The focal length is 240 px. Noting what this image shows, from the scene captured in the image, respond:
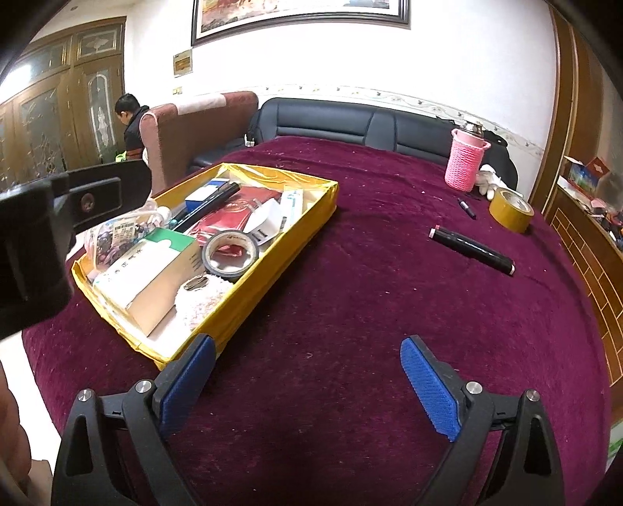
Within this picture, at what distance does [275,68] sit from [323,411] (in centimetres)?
211.9

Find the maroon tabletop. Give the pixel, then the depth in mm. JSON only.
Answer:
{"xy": [350, 311], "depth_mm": 218}

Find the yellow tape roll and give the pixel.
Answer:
[510,210]

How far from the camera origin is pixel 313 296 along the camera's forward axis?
9.11 inches

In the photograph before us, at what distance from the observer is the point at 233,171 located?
39.3 cm

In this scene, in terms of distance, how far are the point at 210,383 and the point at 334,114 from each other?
1621 millimetres

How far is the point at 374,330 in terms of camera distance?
7.99 inches

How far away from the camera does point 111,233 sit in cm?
17.4

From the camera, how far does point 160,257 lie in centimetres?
19.5

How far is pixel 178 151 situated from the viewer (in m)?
1.168

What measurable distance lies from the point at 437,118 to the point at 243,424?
1.788 metres

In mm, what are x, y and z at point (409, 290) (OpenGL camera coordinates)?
(108, -23, -239)

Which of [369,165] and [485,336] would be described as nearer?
[485,336]

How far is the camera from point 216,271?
0.216m

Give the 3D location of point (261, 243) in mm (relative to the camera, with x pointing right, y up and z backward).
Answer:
(-52, 28, -262)

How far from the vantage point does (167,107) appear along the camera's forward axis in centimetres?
95.0

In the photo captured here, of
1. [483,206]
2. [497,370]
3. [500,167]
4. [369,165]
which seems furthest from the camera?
[500,167]

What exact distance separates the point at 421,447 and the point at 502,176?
1.643 m

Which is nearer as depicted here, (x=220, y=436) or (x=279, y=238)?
(x=220, y=436)
